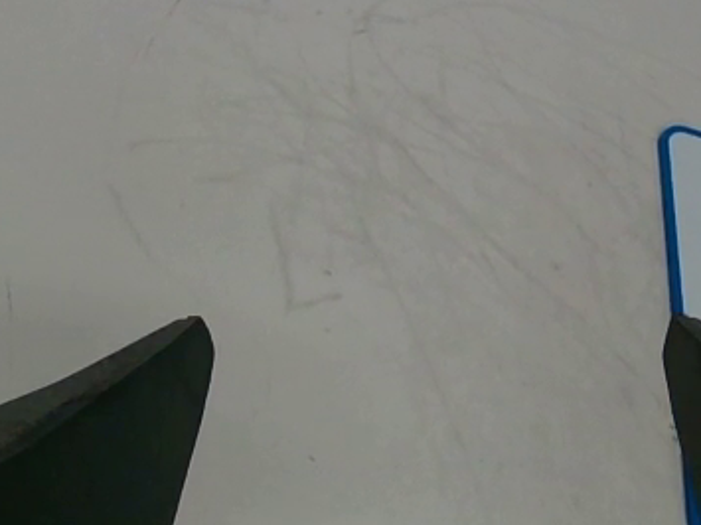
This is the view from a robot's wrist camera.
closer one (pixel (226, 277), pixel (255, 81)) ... pixel (226, 277)
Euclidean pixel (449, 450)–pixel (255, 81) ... 9.6 inches
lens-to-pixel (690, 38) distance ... 23.0 inches
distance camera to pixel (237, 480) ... 14.2 inches
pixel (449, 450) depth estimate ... 15.3 inches
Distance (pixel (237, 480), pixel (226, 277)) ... 4.1 inches
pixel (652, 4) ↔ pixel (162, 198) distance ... 16.4 inches
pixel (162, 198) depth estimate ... 16.7 inches
